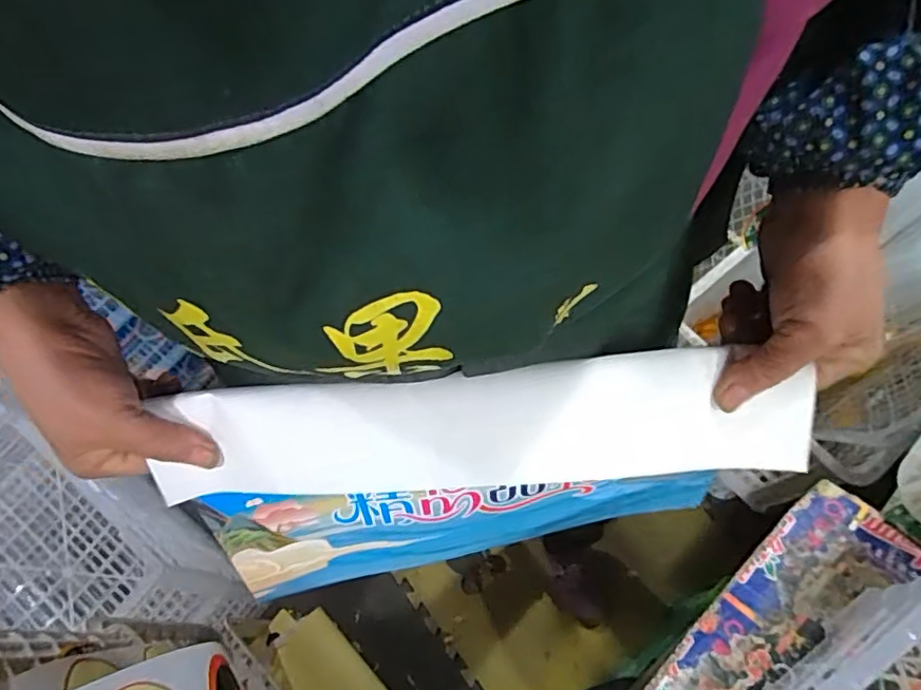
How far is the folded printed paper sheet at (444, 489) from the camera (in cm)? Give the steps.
Edges: (160, 493), (813, 434)
True size: about 46.1 cm
Size in the image = sqrt((813 - 160)^2 + (493 - 434)^2) = 656 px
Focal length: about 600 px
Depth = focal length * true size / size in the image = 600 * 46.1 / 656 = 42.2 cm
